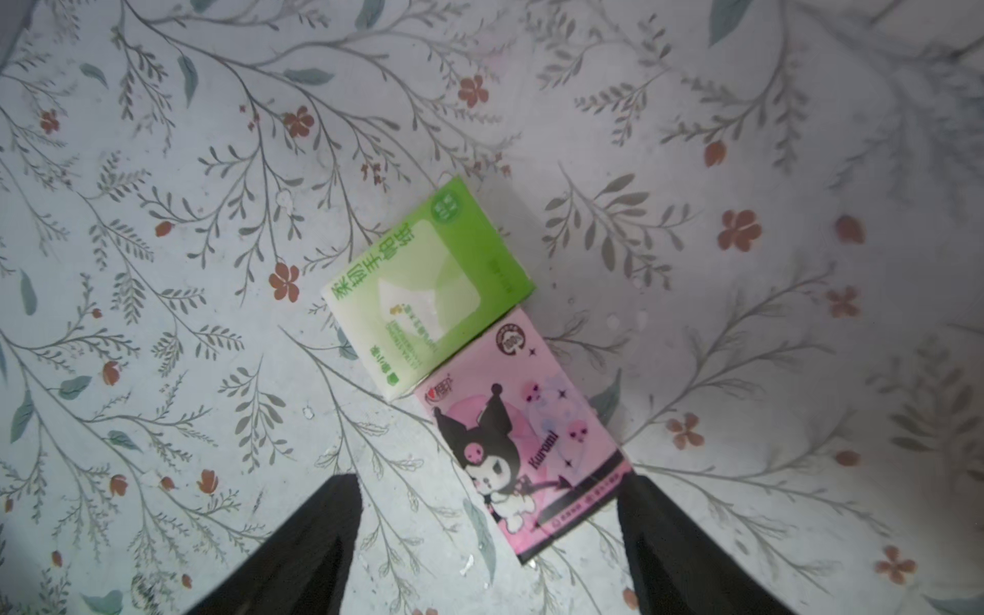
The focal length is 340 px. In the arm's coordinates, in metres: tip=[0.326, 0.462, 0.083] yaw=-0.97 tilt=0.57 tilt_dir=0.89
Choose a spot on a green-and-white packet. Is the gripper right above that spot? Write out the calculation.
Green-and-white packet: at (426, 287)
Spot straight below the gripper: (506, 455)
Gap right in the image ≈ -0.031 m
Gap up in the image ≈ 0.059 m
Image right, in the arm's axes = (cos(yaw), sin(yaw)) = (cos(-0.97), sin(-0.97)) = (0.565, -0.825)
Image up, in the arm's axes = (-sin(yaw), cos(yaw)) = (0.825, 0.565)
Move = gap right * image right + gap up * image up = -0.031 * (0.565, -0.825) + 0.059 * (0.825, 0.565) = (0.031, 0.059) m
Target = tip + move = (0.326, 0.462) + (0.031, 0.059) = (0.357, 0.521) m
Length of the move = sqrt(0.031^2 + 0.059^2) = 0.067 m
Lined up (within 0.02 m)? 0.067 >= 0.02, so no
